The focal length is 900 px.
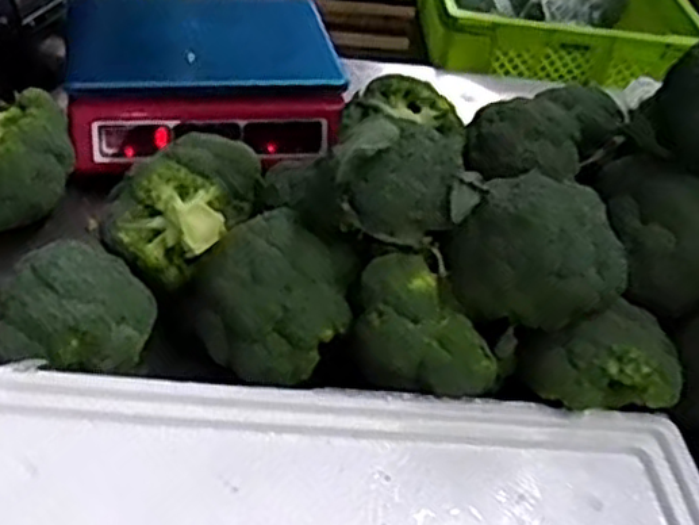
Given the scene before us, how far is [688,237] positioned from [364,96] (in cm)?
29.8

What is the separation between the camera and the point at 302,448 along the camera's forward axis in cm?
64.9

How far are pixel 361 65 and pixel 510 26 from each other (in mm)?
241

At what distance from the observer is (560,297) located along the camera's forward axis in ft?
2.231

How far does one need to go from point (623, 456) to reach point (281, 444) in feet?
0.828

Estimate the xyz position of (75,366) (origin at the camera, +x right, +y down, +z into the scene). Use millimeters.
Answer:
(-202, 76, 654)

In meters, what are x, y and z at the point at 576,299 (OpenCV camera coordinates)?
(0.168, 0.028, 0.676)

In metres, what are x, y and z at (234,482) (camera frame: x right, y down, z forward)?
(-0.079, 0.151, 0.617)

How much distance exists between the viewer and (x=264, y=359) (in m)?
0.701

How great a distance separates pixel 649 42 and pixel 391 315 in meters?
0.833

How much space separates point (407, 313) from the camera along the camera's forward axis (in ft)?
2.234

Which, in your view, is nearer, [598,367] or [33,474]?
[33,474]

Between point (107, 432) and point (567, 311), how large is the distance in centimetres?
34.7

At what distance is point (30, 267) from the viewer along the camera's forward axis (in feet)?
2.194

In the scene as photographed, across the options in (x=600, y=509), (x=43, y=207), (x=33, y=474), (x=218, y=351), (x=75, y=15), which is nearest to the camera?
(x=33, y=474)

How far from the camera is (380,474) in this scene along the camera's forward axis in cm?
64.3

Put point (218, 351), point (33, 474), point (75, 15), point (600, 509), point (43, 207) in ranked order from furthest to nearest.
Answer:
point (75, 15) → point (43, 207) → point (218, 351) → point (600, 509) → point (33, 474)

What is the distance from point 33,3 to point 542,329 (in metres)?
0.776

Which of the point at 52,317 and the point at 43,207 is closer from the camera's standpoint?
the point at 52,317

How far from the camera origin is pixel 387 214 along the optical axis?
0.686 meters

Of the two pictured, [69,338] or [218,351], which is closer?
[69,338]

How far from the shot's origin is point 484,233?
0.678 m

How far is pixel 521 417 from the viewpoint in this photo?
0.679m
